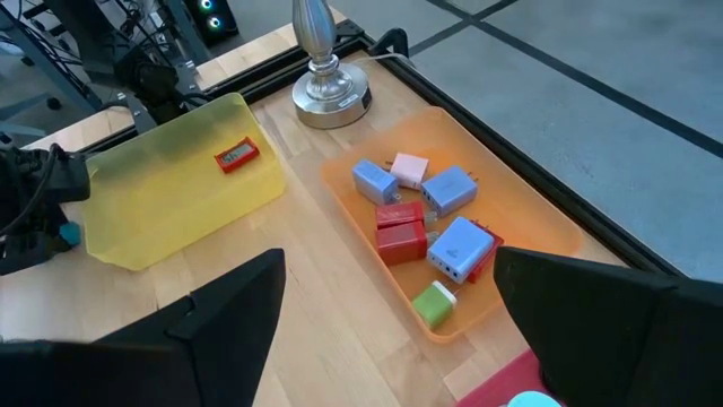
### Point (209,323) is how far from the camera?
6.4 cm

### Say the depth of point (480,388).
35.2 cm

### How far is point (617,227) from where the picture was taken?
40.8 cm

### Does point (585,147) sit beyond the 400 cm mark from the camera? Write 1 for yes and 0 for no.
0

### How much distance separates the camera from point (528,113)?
169.7 cm

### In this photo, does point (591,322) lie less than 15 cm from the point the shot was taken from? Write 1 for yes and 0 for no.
1

